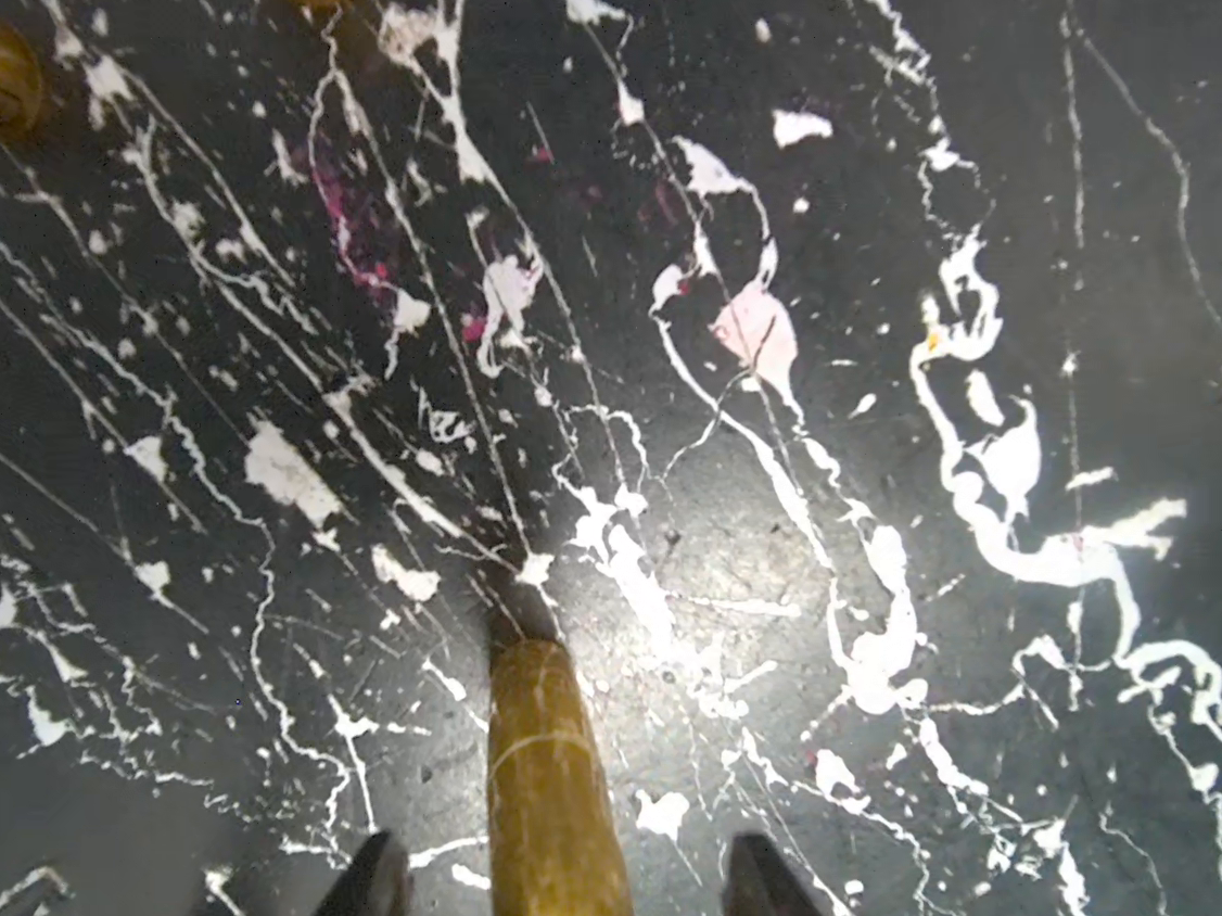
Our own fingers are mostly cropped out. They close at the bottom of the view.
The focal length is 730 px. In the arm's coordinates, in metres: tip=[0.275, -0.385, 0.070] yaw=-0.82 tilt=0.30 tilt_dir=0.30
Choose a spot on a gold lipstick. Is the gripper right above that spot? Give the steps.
Gold lipstick: pixel (542, 728)
Going straight down, the gripper lands at: (579, 876)
Gap right in the image ≈ -0.002 m
Gap up in the image ≈ 0.004 m
Image right, in the arm's axes = (cos(yaw), sin(yaw)) = (cos(-0.82), sin(-0.82)) = (0.682, -0.731)
Image up, in the arm's axes = (-sin(yaw), cos(yaw)) = (0.731, 0.682)
Move = gap right × image right + gap up × image up = -0.002 × (0.682, -0.731) + 0.004 × (0.731, 0.682) = (0.002, 0.004) m
New position = tip + move = (0.275, -0.385) + (0.002, 0.004) = (0.277, -0.381) m
Distance to move = √(0.002² + 0.004²) = 0.004 m
Lined up (within 0.02 m)? 0.004 < 0.02, so yes
